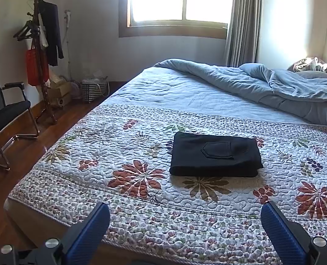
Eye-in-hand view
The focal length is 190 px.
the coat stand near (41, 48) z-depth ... 1.60 metres
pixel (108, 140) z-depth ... 0.79 metres
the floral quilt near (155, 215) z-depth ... 0.47 metres
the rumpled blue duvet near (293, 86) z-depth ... 1.07 metres
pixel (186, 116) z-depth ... 1.02 metres
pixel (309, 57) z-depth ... 1.75 metres
